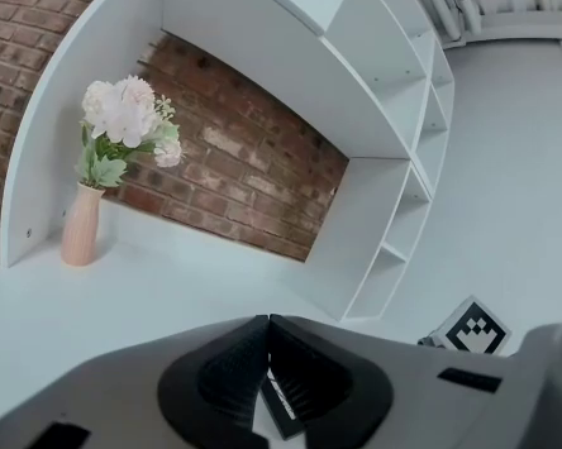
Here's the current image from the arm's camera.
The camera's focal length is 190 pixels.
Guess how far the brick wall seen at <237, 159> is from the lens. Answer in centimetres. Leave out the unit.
55.9

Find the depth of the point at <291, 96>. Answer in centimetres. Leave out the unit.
46.1

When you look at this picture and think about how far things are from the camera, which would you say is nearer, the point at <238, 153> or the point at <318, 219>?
point at <238, 153>

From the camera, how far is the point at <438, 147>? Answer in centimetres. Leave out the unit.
66.7

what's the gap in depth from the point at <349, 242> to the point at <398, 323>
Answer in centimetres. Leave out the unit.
30.5

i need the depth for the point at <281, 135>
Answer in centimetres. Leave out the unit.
61.2

